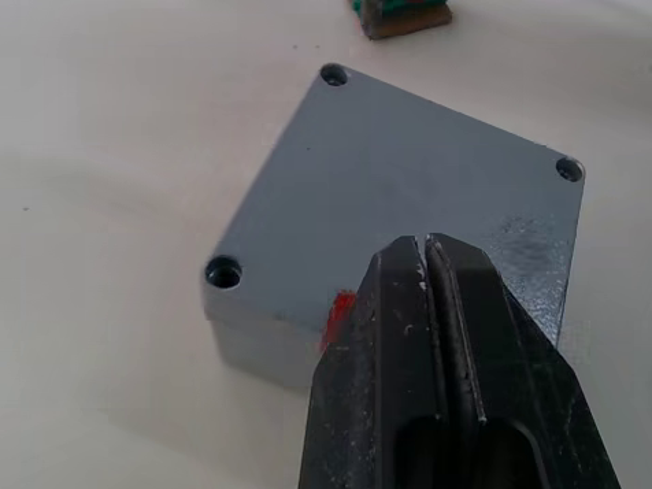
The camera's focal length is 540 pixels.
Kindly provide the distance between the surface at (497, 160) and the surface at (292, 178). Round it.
5 centimeters

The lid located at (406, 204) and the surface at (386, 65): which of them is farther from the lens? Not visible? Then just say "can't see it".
The surface at (386, 65)

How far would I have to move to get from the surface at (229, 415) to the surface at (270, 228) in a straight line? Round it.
6 centimeters

